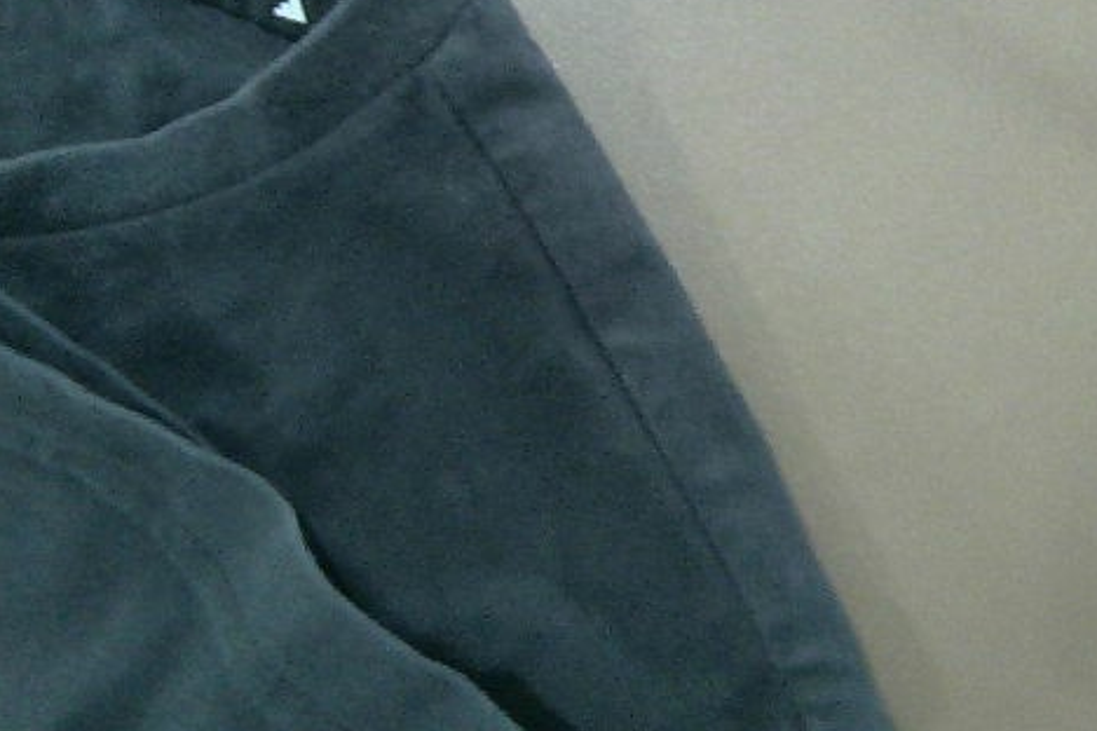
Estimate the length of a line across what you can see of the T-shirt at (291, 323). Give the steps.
Physical size ~ 10.4 cm
Opposite edges: (140, 527), (519, 18)
Size in the image = sqrt((519 - 140)**2 + (527 - 18)**2) = 635 px
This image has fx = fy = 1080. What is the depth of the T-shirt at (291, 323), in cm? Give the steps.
Depth = focal length * physical size / size in the image = 1080 * 10.4 / 635 = 17.7 cm
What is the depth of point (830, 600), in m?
0.157
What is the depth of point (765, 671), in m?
0.157
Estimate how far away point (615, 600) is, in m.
0.163
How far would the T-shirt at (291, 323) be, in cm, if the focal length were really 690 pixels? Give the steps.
Depth = focal length * physical size / size in the image = 690 * 10.4 / 635 = 11.3 cm
